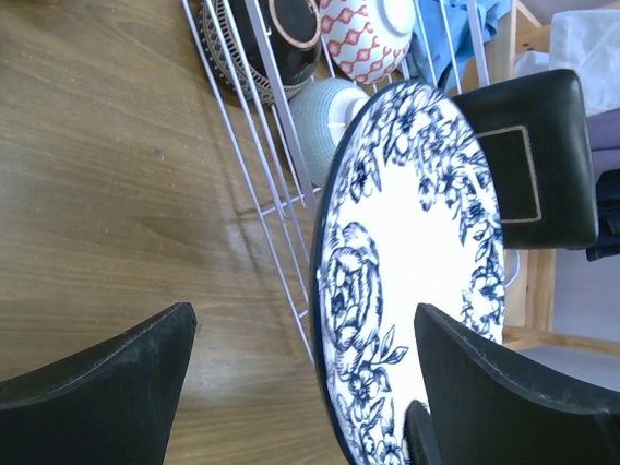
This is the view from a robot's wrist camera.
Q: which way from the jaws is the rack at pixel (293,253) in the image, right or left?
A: left
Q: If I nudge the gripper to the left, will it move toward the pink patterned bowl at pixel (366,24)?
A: No.
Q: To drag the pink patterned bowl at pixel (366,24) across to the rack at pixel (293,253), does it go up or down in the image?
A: down
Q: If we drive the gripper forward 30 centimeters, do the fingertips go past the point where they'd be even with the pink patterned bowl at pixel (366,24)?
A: No.
